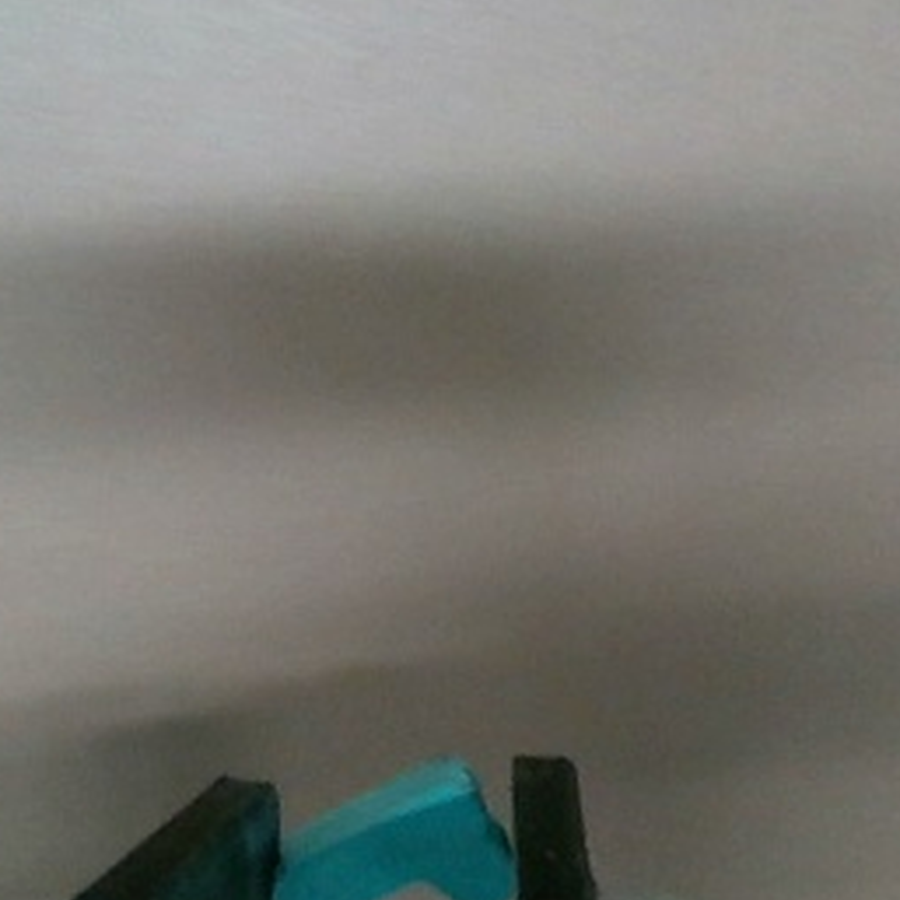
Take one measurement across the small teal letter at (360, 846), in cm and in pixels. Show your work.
True size ≈ 2.4 cm
Endpoints: (280, 855), (507, 832)
Apparent size = √((507 − 280)² + (855 − 832)²) = 228 px
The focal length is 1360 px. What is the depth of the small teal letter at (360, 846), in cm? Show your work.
Depth = focal length × true size / apparent size = 1360 × 2.4 / 228 = 14.3 cm
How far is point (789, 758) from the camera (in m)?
0.21
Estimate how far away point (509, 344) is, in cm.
19.1
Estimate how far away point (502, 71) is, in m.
0.18
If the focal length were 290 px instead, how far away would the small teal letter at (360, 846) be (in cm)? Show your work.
Depth = focal length × true size / apparent size = 290 × 2.4 / 228 = 3.1 cm
